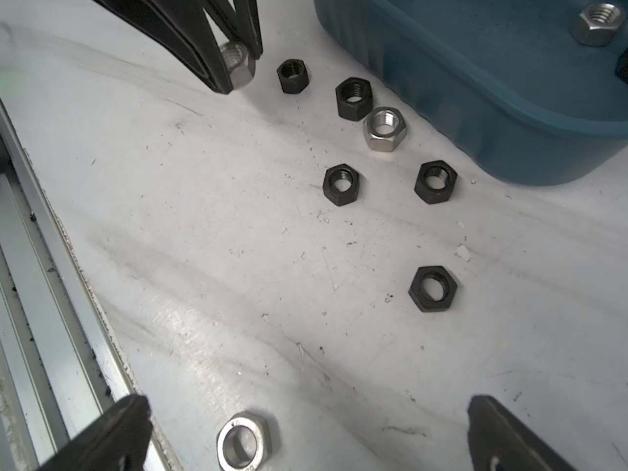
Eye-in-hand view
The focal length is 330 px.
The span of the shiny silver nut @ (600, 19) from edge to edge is 2.5 centimetres.
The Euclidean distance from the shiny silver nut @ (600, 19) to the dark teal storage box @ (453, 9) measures 9.1 centimetres.
